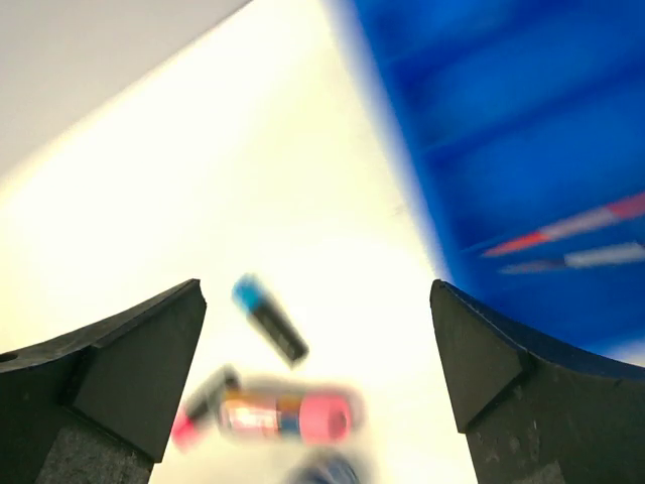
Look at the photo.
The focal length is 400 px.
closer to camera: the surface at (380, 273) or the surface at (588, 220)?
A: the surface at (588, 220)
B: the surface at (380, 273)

A: the surface at (588, 220)

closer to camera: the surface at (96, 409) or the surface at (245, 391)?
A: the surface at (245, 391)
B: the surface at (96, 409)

B: the surface at (96, 409)

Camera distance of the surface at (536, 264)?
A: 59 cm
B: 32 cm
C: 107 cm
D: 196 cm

B: 32 cm

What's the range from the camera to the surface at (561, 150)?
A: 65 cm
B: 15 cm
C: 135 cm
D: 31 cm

D: 31 cm

